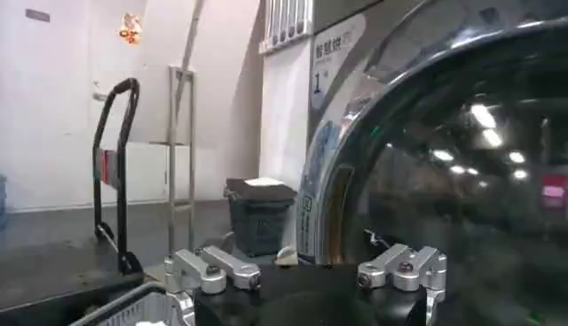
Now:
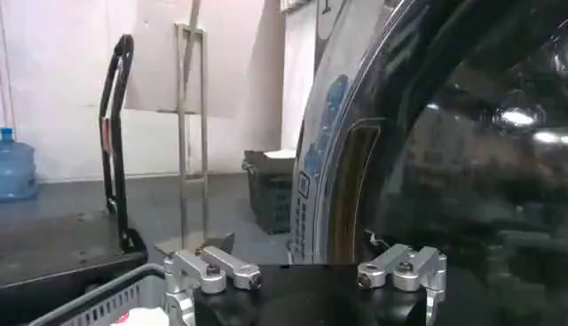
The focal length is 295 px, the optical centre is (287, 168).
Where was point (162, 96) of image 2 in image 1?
[154, 129]
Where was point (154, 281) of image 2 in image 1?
[157, 297]
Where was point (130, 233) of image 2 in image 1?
[127, 256]
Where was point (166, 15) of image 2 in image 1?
[161, 59]
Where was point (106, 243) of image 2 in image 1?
[102, 266]
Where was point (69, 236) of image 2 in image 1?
[64, 261]
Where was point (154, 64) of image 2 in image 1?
[150, 101]
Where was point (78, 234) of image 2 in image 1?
[72, 259]
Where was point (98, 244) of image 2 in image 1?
[94, 267]
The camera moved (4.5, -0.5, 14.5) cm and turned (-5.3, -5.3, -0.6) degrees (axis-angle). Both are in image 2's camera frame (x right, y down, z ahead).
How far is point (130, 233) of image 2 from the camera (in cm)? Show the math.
Same point in image 1: (127, 256)
Lens distortion: small
With the camera's turn undone = (127, 256) rotated by (5.3, 5.3, 0.6) degrees = (163, 222)
Disparity in x = 163 − 130 = 33 px
Pixels from centre = 163 − 287 = -124 px
Depth = (focal length × move right − pixels from centre × move ahead) ÷ disparity = (295 × 4.5 − (-124) × 14.5) ÷ 33 = (1327.5 − (-1798)) ÷ 33 = 3125.5 ÷ 33 = 94.7 cm
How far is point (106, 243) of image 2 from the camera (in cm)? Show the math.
Same point in image 1: (102, 266)
Lens distortion: small
With the camera's turn undone = (102, 266) rotated by (5.3, 5.3, 0.6) degrees = (141, 231)
Disparity in x = 141 − 106 = 35 px
Pixels from centre = 141 − 287 = -146 px
Depth = (focal length × move right − pixels from centre × move ahead) ÷ disparity = (295 × 4.5 − (-146) × 14.5) ÷ 35 = (1327.5 − (-2117)) ÷ 35 = 3444.5 ÷ 35 = 98.4 cm
